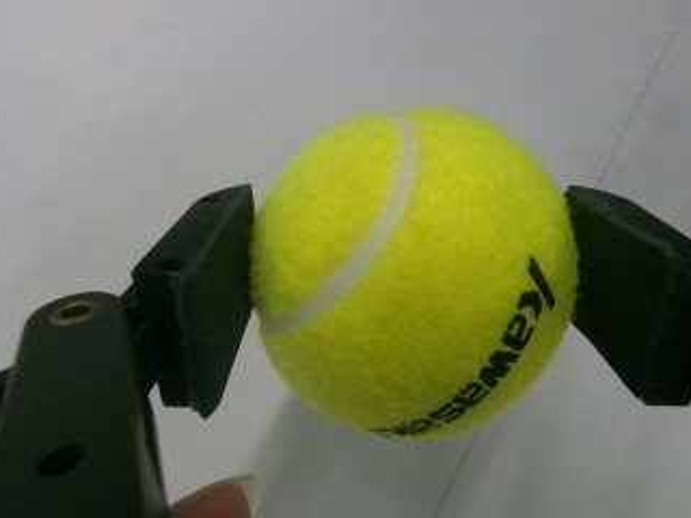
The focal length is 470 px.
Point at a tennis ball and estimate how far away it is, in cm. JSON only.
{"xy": [413, 255], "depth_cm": 7.8}
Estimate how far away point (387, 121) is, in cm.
9.0
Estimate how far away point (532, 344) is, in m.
0.086
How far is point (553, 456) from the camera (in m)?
0.159
